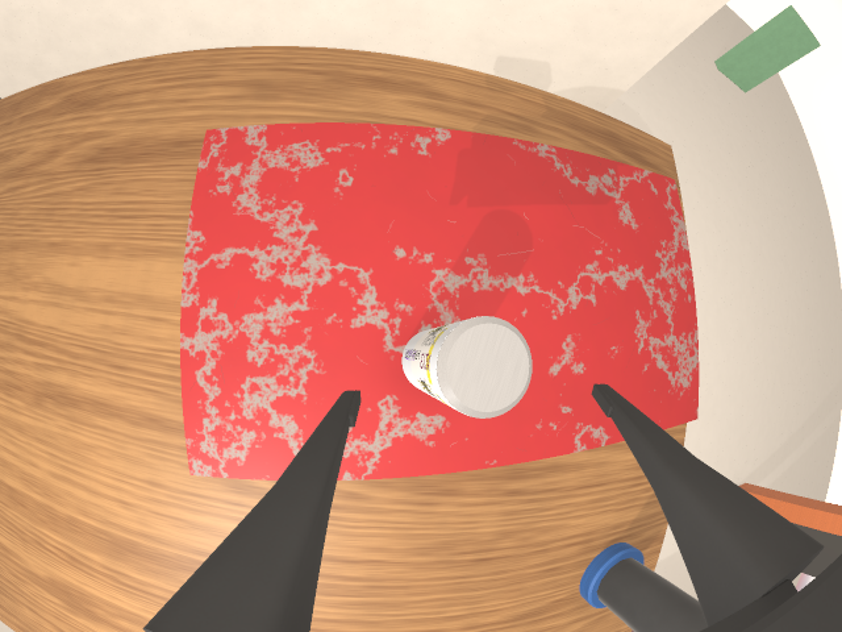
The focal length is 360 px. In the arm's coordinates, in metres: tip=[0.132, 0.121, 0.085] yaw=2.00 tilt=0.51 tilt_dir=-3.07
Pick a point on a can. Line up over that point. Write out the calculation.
Can: at (471, 365)
Where the gripper would land: (450, 384)
Gap right in the picture ~ 0.011 m
Gap up in the picture ~ 0.009 m
Picture right, in the arm's axes = (cos(yaw), sin(yaw)) = (cos(2.00), sin(2.00)) = (-0.416, 0.909)
Picture up, in the arm's axes = (-sin(yaw), cos(yaw)) = (-0.909, -0.416)
Move = gap right * picture right + gap up * picture up = 0.011 * (-0.416, 0.909) + 0.009 * (-0.909, -0.416) = (-0.013, 0.006) m
Goal = tip + move = (0.132, 0.121) + (-0.013, 0.006) = (0.119, 0.127) m
Length of the move = sqrt((-0.013)**2 + 0.006**2) = 0.014 m
Lined up before the move (within 0.02 m)? 0.014 < 0.02, so yes
